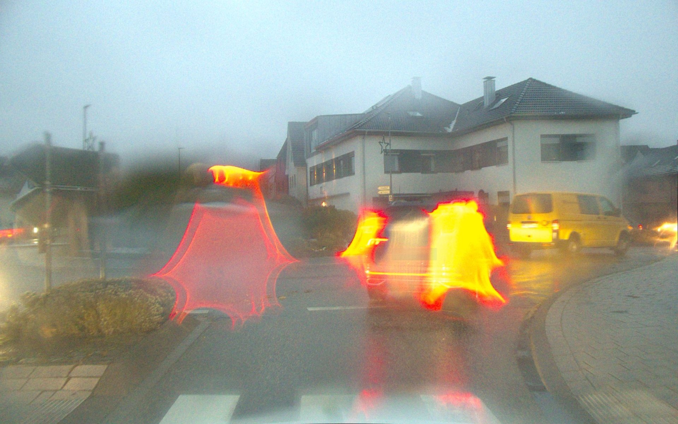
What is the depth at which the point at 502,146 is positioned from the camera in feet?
128

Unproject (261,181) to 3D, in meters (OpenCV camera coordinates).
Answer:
(-9.82, -3.08, 67.82)

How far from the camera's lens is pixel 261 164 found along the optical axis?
68.1 metres

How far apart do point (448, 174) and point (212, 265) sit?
3167cm

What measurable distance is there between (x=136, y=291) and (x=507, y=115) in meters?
33.4

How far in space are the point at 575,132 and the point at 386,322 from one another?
33402 mm

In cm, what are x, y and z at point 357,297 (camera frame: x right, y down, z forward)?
(21, 135, 908)

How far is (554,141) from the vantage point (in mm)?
37268

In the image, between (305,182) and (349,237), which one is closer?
(349,237)

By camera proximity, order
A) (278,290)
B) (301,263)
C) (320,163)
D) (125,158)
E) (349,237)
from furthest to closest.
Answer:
(320,163) > (349,237) > (301,263) > (278,290) > (125,158)

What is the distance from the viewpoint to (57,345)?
6193 millimetres

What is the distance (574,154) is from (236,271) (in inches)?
1166

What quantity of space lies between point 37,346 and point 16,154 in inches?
79.0

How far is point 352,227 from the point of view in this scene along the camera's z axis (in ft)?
85.2

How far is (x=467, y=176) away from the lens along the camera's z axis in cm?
4288

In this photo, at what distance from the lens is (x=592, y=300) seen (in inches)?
340

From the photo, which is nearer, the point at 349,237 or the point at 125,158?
the point at 125,158

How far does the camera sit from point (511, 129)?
123 ft

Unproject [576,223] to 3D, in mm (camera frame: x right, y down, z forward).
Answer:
(6973, 412, 17113)

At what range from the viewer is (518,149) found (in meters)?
37.0

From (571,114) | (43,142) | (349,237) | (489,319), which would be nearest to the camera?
(43,142)

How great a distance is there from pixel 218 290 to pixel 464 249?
4.75m

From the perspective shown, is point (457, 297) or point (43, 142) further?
point (457, 297)
